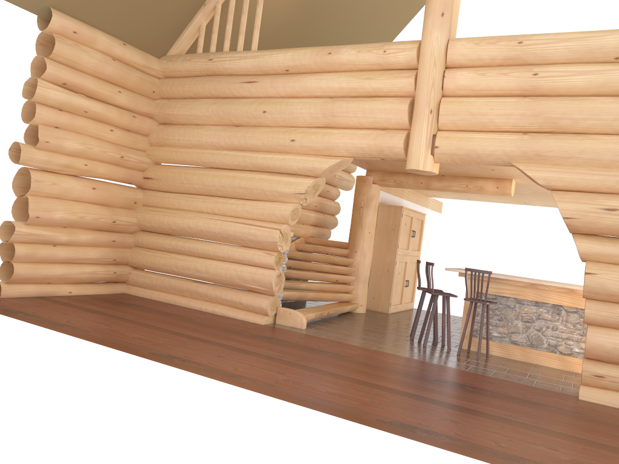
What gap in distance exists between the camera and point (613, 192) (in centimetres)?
646

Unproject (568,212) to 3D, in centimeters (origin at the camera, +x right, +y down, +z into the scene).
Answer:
(314, -23, 651)

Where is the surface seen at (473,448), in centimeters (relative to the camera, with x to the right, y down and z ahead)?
(129, 171, 423)

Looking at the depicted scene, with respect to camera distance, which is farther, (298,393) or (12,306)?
(12,306)

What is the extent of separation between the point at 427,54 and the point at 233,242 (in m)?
4.21

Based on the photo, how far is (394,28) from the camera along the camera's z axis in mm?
13955

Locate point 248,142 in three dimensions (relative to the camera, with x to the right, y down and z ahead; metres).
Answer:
(-1.02, -1.49, 8.88)

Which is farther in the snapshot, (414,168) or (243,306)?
(243,306)

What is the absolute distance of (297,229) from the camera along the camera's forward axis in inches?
452

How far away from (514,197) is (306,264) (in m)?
5.51

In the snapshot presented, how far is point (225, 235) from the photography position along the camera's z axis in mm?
8921

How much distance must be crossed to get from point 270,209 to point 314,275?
261 centimetres

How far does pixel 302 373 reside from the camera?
5820mm

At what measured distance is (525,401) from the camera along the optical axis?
587cm

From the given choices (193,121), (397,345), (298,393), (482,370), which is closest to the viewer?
(298,393)

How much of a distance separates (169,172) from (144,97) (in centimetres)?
145

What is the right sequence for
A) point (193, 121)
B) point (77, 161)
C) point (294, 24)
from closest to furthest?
1. point (77, 161)
2. point (193, 121)
3. point (294, 24)

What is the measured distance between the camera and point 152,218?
31.7ft

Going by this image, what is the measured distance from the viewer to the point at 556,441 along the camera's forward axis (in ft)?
15.3

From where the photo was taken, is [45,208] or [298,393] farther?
[45,208]

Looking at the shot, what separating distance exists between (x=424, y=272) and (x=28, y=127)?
1141 cm

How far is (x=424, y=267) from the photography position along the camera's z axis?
1604cm

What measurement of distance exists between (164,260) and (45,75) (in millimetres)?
3508
